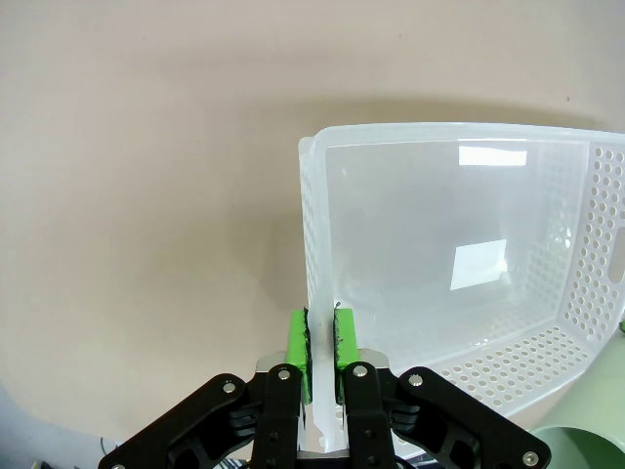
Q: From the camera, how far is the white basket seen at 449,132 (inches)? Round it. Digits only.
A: 6
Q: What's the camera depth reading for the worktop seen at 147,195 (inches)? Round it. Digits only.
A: 10
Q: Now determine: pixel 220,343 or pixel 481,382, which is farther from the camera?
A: pixel 220,343
